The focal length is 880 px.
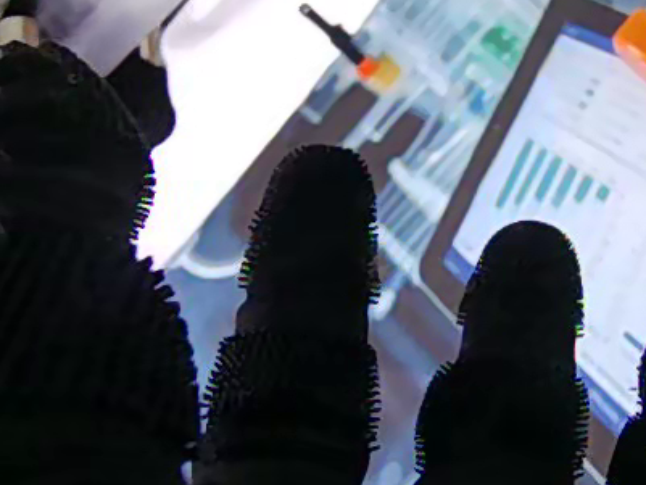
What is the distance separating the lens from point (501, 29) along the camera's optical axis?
1.030 m

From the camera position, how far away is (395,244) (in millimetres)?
980

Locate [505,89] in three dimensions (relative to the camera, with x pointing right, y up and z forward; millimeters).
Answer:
(209, 174, 980)

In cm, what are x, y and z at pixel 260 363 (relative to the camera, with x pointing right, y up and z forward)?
(-0.8, -1.7, 12.5)

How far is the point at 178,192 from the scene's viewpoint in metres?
1.288

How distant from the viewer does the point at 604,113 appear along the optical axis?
86.8cm

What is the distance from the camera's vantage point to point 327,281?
13.3 cm

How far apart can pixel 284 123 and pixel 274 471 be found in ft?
3.562

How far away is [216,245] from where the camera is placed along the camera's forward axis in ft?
3.787

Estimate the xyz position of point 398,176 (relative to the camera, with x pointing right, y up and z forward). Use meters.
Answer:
(0.093, 0.078, 1.030)

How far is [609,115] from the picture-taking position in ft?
2.829

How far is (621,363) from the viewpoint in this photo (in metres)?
0.718

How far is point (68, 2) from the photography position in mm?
209
